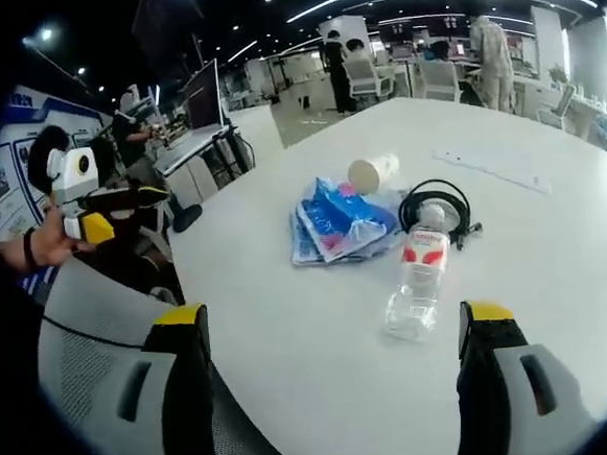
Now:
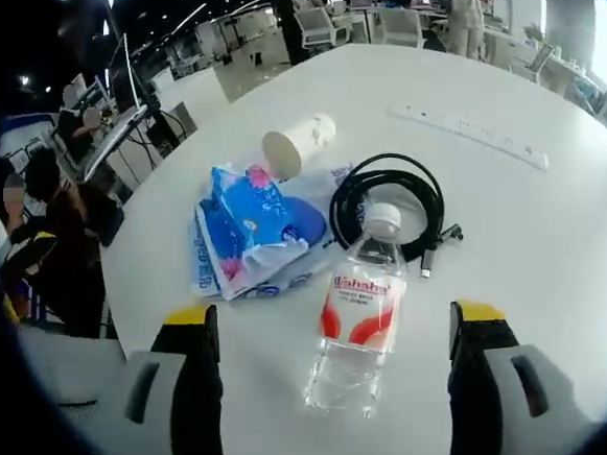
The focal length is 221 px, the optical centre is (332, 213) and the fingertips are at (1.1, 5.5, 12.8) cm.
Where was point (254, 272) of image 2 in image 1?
[351, 242]
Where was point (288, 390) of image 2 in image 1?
[369, 321]
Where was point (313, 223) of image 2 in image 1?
[388, 219]
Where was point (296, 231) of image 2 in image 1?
[378, 221]
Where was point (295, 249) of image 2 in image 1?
[379, 230]
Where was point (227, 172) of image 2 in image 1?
[327, 183]
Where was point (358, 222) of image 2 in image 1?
[417, 218]
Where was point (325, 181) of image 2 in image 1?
[393, 197]
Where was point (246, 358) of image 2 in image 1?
[337, 302]
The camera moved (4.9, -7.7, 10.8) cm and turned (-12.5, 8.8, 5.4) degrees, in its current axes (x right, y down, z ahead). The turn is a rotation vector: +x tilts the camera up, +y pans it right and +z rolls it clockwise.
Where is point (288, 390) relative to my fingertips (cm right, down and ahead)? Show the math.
In image 1: (369, 321)
Lens distortion: too large to triangulate
Depth by eye ≈ 13.5 cm
Right of the camera ≈ -3.6 cm
Down from the camera ≈ 14.5 cm
From the fingertips = (right, down, depth) − fingertips = (-3.6, 14.5, 13.5) − (1.1, 5.5, 12.8) = (-4.7, 9.0, 0.7) cm
Would the fingertips close on that exact spot? no
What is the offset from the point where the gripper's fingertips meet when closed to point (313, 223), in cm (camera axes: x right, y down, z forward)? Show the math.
In image 1: (388, 219)
Lens distortion: small
With the camera's turn undone = (388, 219) rotated by (12.5, -8.8, -5.4) degrees = (352, 167)
Disparity in y = 167 − 223 = -56 px
Pixels from centre = 167 − 213 = -46 px
Depth = (focal length × move down − pixels from centre × move ahead) / disparity = (221 × (-7.7) − (-46) × 10.8) / (-56) = (-1701.7 − (-496.8)) / (-56) = -1204.9 / (-56) = 21.5 cm
Right of the camera = (x − centre x) × depth / focal length = (313 − 332) × 21.5 / 221 = -1.8 cm
Down from the camera = (y − centre y) × depth / focal length = (223 − 213) × 21.5 / 221 = 1.0 cm
From the fingertips = (right, down, depth) − fingertips = (-1.8, 1.0, 21.5) − (1.1, 5.5, 12.8) = (-2.9, -4.5, 8.7) cm
Would the fingertips close on that exact spot? no
